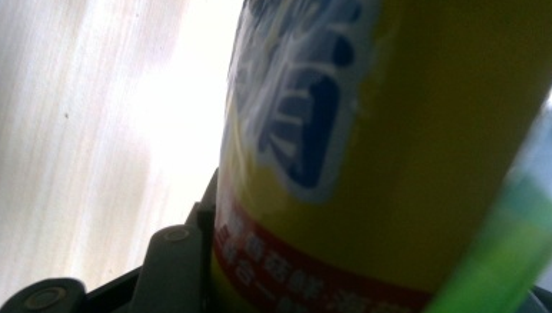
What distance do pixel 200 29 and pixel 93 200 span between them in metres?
0.16

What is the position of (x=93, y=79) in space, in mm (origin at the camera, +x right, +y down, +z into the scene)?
(-105, -45, 177)

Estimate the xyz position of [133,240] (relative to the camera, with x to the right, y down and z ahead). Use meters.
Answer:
(-0.111, 0.066, 0.237)

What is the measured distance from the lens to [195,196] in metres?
0.31

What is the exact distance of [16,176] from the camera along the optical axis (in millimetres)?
148

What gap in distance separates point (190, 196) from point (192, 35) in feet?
0.49

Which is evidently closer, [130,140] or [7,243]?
[7,243]

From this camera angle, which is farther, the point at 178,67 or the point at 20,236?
the point at 178,67

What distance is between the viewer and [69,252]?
0.18 meters

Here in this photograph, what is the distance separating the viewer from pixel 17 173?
14.8cm

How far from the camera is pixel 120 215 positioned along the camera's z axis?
217 mm

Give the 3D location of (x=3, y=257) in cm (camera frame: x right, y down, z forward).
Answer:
(-13.5, 5.0, 14.9)

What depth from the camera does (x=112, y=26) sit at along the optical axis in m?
0.18

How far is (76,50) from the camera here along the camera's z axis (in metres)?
0.16

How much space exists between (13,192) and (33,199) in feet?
0.04

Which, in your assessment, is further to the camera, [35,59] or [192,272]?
[35,59]

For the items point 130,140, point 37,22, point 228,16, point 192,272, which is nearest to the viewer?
point 192,272

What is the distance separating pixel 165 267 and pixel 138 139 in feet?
0.57

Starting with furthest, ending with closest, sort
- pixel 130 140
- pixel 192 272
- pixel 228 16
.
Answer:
pixel 228 16 > pixel 130 140 > pixel 192 272

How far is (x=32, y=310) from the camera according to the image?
0.182ft

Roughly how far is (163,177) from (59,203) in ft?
0.30

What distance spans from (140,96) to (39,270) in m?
0.12

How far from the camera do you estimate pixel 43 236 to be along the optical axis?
0.17 meters
